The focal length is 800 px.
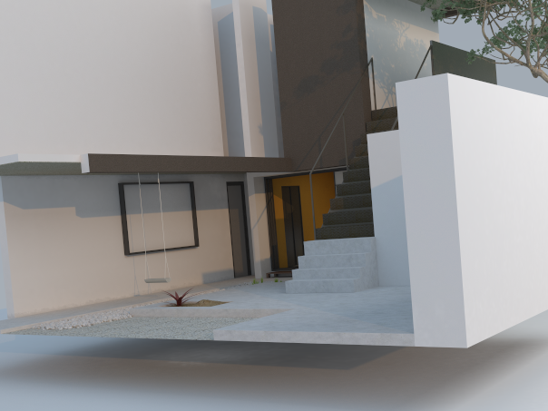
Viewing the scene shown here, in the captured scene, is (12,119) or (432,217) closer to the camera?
(432,217)

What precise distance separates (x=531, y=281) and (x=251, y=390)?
3.21m

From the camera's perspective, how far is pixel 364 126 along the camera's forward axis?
1433 cm

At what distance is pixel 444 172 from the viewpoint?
699 cm

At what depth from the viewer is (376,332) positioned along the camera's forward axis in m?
7.44

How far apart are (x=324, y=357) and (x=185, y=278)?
551 cm

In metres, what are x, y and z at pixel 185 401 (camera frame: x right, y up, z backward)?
(-0.95, -2.11, -8.51)

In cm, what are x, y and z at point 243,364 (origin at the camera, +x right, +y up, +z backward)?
(-40, -210, -1047)

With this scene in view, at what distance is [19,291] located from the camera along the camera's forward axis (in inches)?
480

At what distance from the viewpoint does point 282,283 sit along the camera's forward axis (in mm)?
13723

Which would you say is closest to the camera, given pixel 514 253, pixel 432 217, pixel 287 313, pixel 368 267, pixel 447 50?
pixel 432 217

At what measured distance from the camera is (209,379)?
9.61 meters

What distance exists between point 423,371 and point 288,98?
7.37 m

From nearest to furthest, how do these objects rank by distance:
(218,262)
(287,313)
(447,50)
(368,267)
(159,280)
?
1. (287,313)
2. (368,267)
3. (159,280)
4. (447,50)
5. (218,262)

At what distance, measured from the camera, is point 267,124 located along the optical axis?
656 inches

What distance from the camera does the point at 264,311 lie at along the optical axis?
1011 cm

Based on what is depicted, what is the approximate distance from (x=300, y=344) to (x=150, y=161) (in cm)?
354

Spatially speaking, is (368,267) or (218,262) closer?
(368,267)

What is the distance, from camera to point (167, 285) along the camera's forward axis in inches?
590

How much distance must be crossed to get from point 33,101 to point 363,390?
24.3ft

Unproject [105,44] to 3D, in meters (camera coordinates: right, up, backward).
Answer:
(-2.96, 2.83, -14.19)

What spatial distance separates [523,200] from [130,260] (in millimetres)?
7845

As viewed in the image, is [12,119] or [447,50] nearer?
[12,119]
